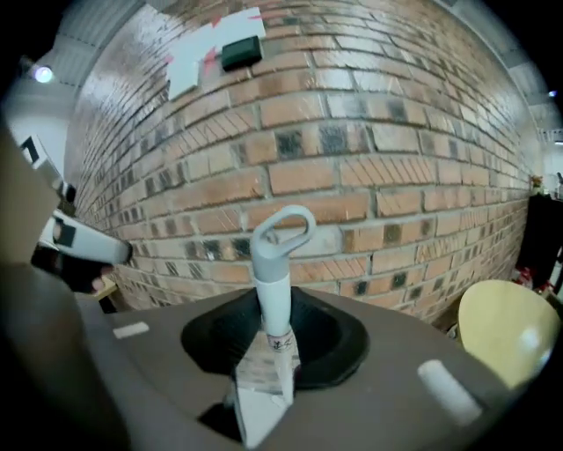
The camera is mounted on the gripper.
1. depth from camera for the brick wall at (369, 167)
0.201m
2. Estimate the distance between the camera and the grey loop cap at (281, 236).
0.251m
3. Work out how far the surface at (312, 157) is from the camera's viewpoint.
0.211m
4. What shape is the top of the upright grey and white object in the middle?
It is an open, rounded loop.
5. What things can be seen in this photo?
Wall, looped-top object, black dish-like object, pale yellow object, papers
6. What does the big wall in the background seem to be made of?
Bricks
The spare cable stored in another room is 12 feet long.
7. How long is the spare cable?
The spare cable is 12 feet long.
